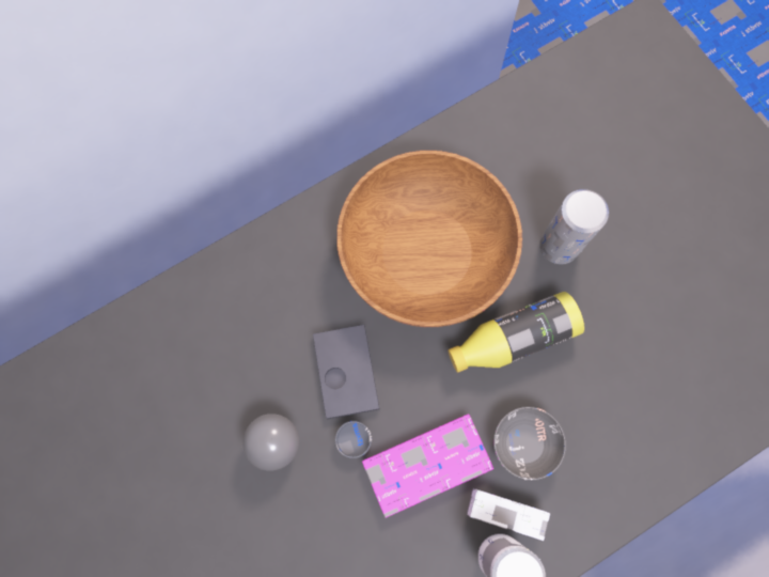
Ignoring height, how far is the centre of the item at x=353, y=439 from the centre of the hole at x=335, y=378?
0.08 m
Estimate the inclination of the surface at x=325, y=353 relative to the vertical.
90°
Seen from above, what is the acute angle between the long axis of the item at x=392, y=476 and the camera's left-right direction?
23°
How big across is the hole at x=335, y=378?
0.03 m
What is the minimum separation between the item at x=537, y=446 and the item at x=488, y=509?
0.03 m
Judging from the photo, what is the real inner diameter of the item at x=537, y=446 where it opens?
0.08 m
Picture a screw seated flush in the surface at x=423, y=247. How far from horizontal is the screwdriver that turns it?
90°
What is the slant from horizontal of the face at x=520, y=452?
0°
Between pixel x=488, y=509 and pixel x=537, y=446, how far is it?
0.11 m
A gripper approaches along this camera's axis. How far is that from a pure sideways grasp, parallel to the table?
76°
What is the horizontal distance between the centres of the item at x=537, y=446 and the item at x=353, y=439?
0.21 m
